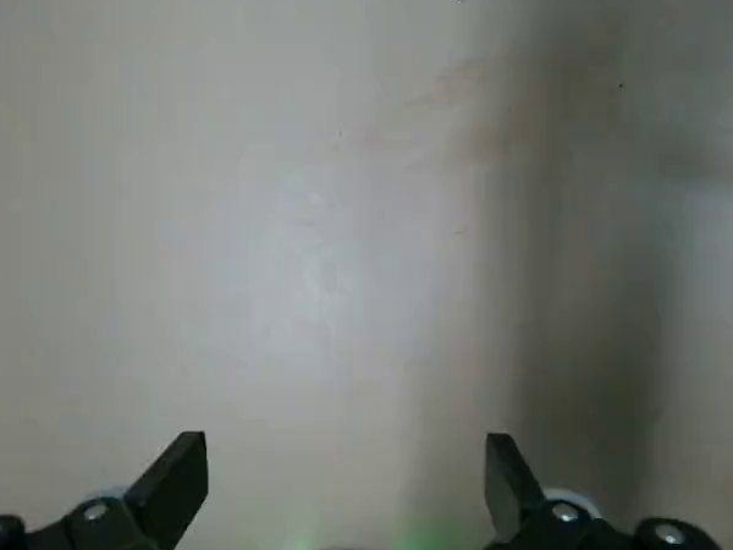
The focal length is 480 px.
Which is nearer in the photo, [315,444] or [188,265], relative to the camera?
[188,265]

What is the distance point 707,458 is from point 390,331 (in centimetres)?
43.9

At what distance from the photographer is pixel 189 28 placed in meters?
0.52

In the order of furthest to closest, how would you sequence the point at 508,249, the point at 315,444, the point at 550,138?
1. the point at 315,444
2. the point at 508,249
3. the point at 550,138

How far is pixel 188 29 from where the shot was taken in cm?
51.7

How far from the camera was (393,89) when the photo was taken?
1.685 feet

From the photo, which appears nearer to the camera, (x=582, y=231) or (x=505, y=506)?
(x=505, y=506)

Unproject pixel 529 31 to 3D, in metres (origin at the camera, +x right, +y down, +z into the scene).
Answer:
(0.168, -0.251, 0.488)

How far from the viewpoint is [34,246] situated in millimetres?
597

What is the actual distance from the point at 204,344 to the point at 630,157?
549 millimetres

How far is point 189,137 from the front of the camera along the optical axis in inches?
21.48

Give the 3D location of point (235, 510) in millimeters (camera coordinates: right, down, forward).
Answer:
(-188, 338, 672)

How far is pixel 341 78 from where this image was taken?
0.52 meters

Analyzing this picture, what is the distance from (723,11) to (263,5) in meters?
0.47

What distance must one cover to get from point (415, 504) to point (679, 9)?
654mm

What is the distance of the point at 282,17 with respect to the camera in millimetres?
506

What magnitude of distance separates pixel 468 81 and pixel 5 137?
0.54 metres

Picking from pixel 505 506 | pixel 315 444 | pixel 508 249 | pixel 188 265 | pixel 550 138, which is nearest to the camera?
pixel 505 506

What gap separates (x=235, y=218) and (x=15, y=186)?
274 mm

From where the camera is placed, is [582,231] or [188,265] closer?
[582,231]

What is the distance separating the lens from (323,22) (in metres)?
0.50

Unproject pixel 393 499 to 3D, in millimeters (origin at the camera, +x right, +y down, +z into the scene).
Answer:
(38, 309, 643)

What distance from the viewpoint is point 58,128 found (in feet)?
1.83
